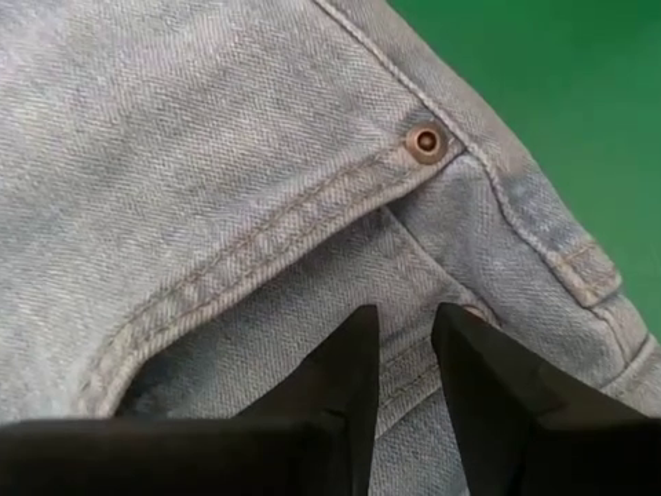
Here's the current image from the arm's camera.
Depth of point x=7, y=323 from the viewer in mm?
112 mm
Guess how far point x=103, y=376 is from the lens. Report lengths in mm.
100 mm
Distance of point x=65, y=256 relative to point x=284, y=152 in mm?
57 mm
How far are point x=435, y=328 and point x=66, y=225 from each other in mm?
90 mm
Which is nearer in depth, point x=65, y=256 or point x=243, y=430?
Point x=243, y=430
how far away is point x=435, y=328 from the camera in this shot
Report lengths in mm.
102 mm
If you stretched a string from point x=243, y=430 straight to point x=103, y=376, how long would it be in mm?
79 mm
